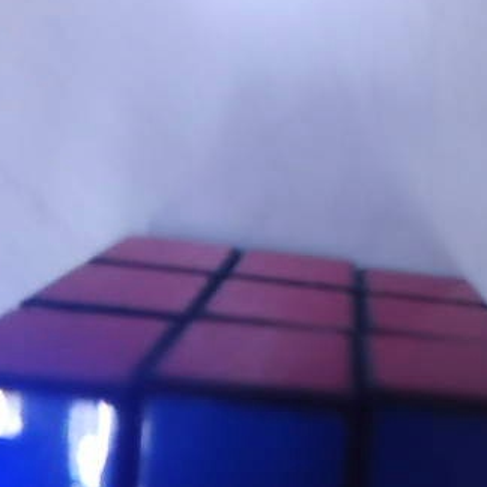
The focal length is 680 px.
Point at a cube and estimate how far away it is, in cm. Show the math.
Location: (247, 405)
Opposite edges: (142, 450), (344, 467)
Apparent span = √((344 − 142)² + (467 − 450)²) = 203 px
True span ≈ 1.8 cm
Distance from the camera = focal length × true span ÷ apparent span = 680 × 1.8 ÷ 203 = 6.0 cm
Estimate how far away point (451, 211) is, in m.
0.114
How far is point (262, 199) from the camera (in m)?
0.117
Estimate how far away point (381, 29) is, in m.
0.110
